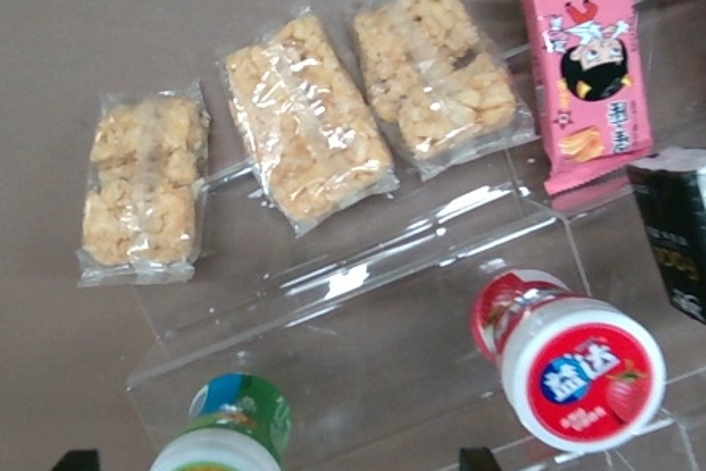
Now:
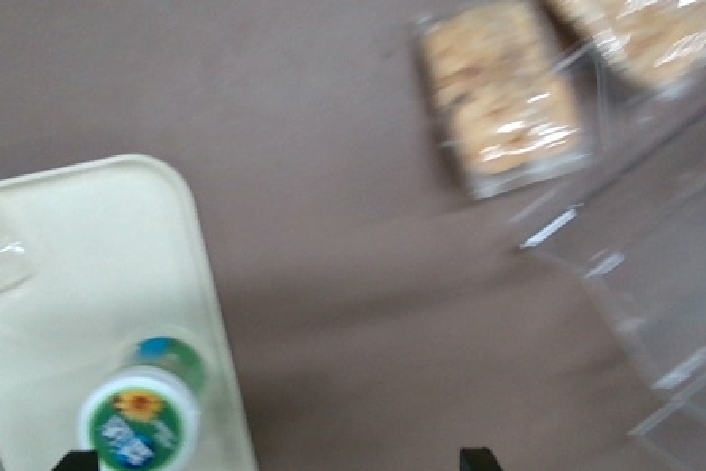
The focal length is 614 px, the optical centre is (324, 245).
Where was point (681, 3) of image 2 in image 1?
[327, 144]
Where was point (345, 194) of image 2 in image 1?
[17, 243]
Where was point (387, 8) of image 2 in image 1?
[84, 81]
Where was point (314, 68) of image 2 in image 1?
[8, 122]
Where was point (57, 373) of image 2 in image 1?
out of view
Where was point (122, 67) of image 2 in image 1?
out of view
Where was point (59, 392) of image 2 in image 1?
out of view
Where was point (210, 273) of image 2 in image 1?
out of view
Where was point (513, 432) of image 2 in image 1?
out of view
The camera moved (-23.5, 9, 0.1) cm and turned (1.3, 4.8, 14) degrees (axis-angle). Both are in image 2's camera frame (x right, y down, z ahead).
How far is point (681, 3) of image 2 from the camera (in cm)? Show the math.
In image 1: (327, 144)
Lens distortion: small
Corrected for the turn = (327, 144) rotated by (-1.3, -4.8, -14) degrees = (253, 166)
Shift in x = 253 − 681 = -428 px
Pixels from centre = 253 − 324 = -71 px
Depth = (focal length × move right − pixels from centre × move ahead) ÷ shift = (614 × (-23.5) − (-71) × 0.1) ÷ (-428) = (-14429 − (-7.1)) ÷ (-428) = -14421.9 ÷ (-428) = 33.7 cm
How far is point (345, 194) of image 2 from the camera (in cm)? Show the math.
In image 1: (17, 243)
Lens distortion: small
Corrected for the turn = (17, 243) rotated by (-1.3, -4.8, -14) degrees = (-39, 341)
Shift in x = -39 − 345 = -384 px
Pixels from centre = -39 − 324 = -363 px
Depth = (focal length × move right − pixels from centre × move ahead) ÷ shift = (614 × (-23.5) − (-363) × 0.1) ÷ (-384) = (-14429 − (-36.3)) ÷ (-384) = -14392.7 ÷ (-384) = 37.5 cm
